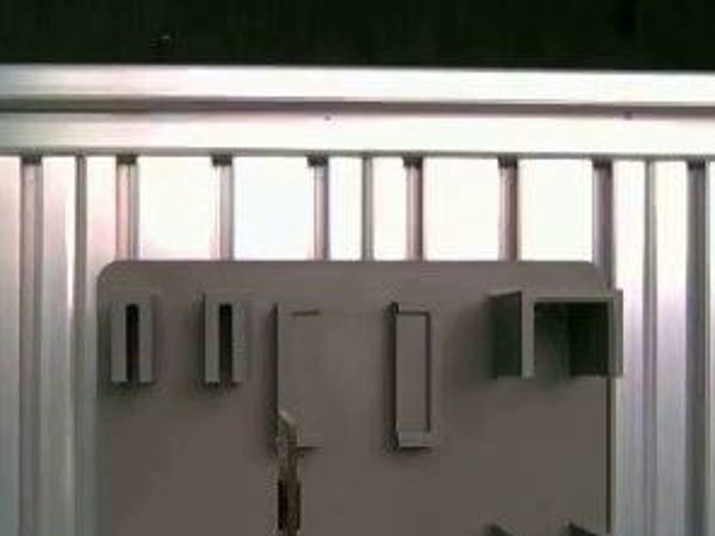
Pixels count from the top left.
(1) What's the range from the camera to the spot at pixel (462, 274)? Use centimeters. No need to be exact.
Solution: About 40 cm
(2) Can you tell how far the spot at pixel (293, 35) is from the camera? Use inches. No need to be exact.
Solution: About 48 in
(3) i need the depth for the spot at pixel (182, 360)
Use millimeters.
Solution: About 381 mm
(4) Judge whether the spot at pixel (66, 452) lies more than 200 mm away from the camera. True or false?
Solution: True
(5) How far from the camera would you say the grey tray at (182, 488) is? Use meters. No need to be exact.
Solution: About 0.38 m
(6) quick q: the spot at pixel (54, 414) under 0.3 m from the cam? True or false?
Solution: False
